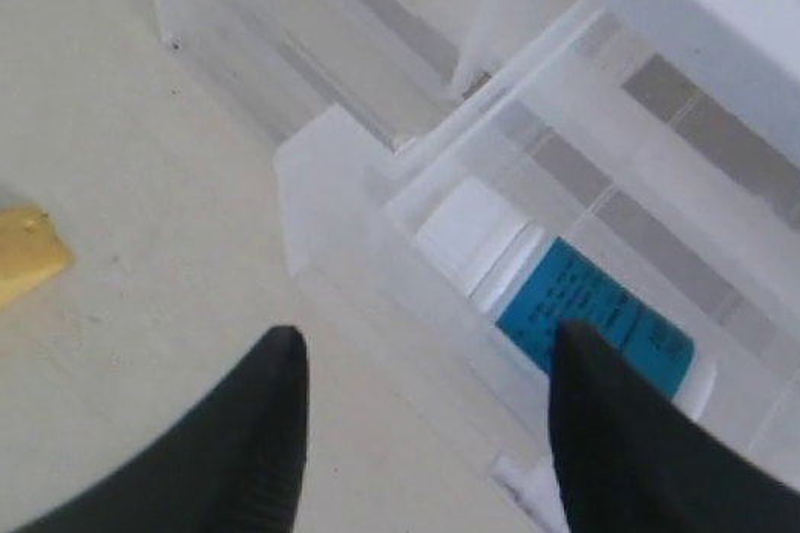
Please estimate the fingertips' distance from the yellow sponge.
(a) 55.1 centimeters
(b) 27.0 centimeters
b
